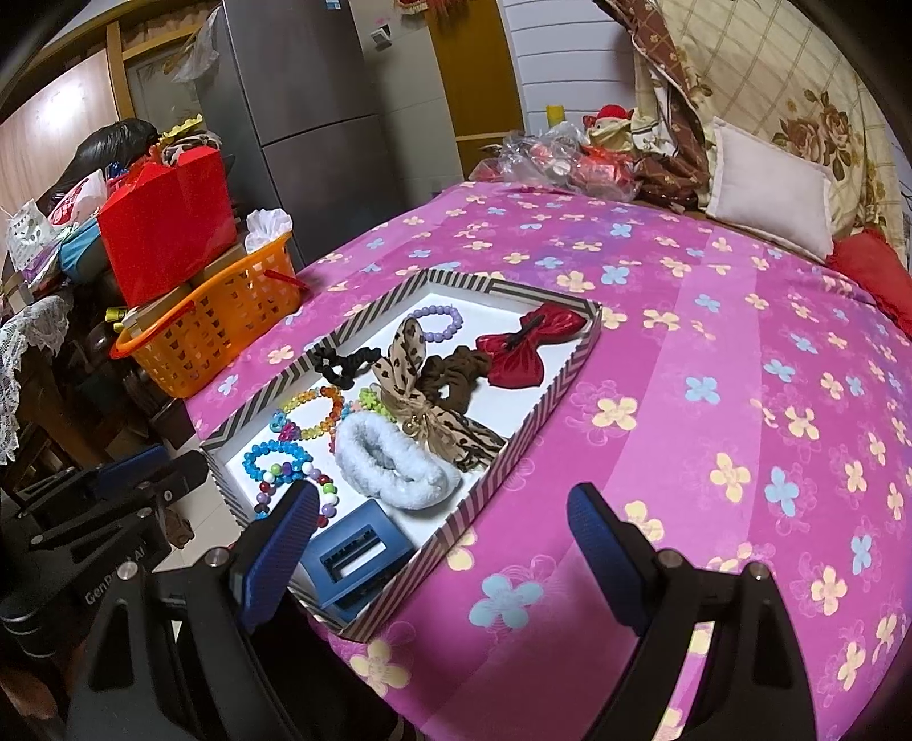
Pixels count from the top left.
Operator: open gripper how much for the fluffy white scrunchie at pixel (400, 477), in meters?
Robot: 0.045 meters
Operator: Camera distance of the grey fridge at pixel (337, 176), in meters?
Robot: 1.101 meters
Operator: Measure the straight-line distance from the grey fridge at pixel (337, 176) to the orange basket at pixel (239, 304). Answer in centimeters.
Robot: 97.5 centimeters
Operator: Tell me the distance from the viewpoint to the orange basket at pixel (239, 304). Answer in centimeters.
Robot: 41.9 centimeters
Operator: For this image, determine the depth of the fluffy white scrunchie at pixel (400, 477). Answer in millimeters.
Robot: 207 millimeters
